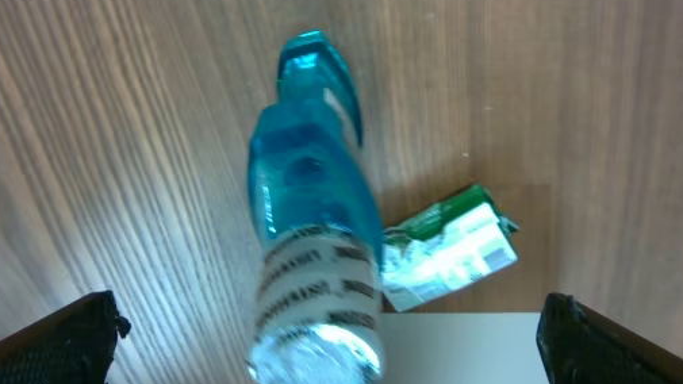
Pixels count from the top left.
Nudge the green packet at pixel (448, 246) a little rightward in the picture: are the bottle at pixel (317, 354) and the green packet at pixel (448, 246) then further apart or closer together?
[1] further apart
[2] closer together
1

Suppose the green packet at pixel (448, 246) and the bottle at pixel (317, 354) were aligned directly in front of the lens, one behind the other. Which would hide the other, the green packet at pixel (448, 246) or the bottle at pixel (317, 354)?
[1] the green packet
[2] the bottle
2

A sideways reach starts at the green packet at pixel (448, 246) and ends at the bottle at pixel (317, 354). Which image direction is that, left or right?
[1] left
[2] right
1

